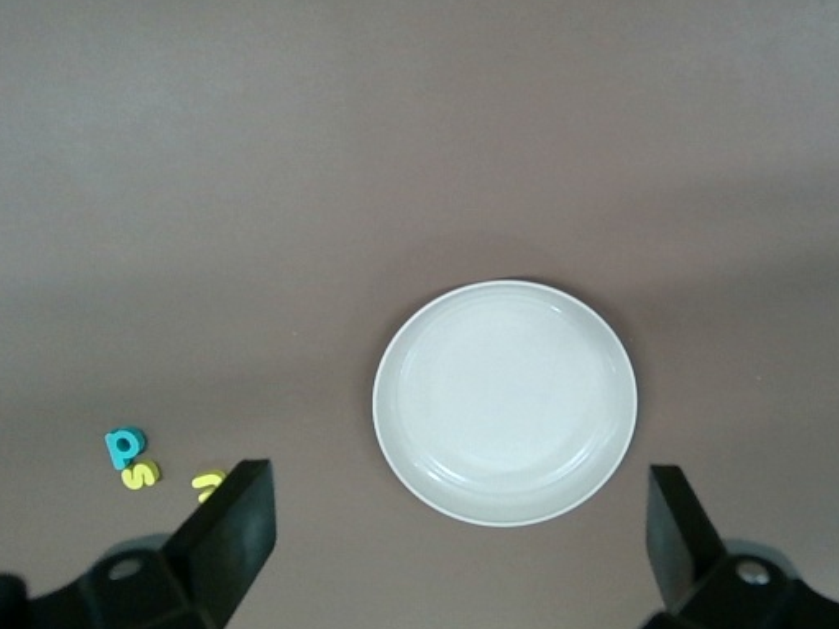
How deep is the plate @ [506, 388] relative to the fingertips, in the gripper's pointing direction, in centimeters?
about 32.5 cm
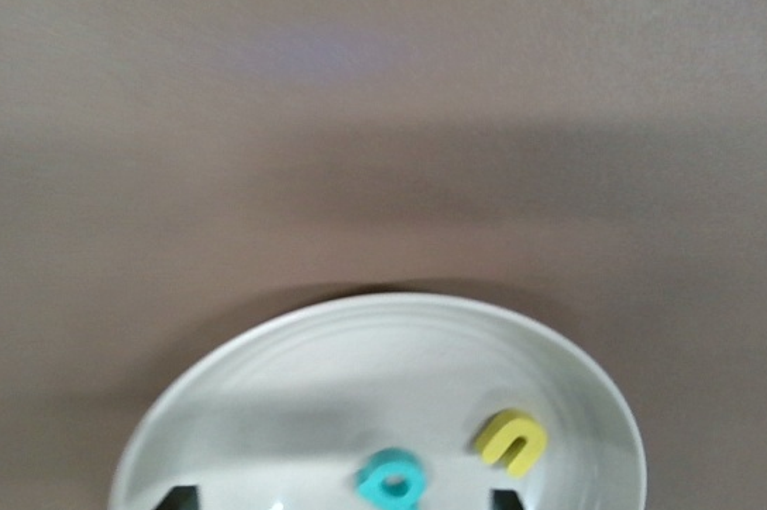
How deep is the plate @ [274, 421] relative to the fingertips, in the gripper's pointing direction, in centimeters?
about 4.4 cm
